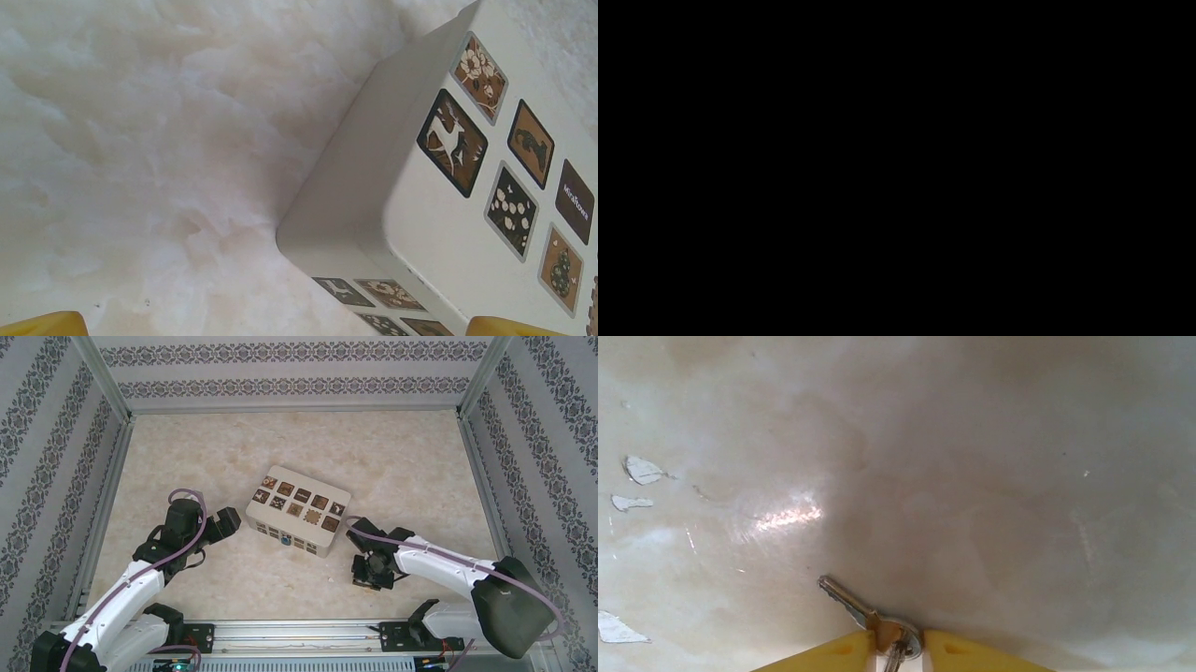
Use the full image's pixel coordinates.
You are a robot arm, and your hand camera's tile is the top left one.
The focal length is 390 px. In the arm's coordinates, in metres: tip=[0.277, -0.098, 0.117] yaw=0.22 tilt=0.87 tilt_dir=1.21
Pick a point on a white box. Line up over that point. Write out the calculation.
White box: at (429, 239)
Spot straight below the gripper: (151, 310)
Error right in the image ~ 0.086 m
Error up in the image ~ 0.030 m
Image right, in the arm's axes = (cos(yaw), sin(yaw)) = (cos(0.22), sin(0.22)) = (0.976, 0.218)
Image up, in the arm's axes = (-sin(yaw), cos(yaw)) = (-0.218, 0.976)
Move = error right * image right + error up * image up = 0.086 * (0.976, 0.218) + 0.030 * (-0.218, 0.976) = (0.077, 0.048) m
Goal = tip + move = (0.277, -0.098) + (0.077, 0.048) = (0.354, -0.050) m
Distance to move = sqrt(0.077**2 + 0.048**2) = 0.091 m
Already lined up (within 0.02 m)? 0.091 >= 0.02, so no
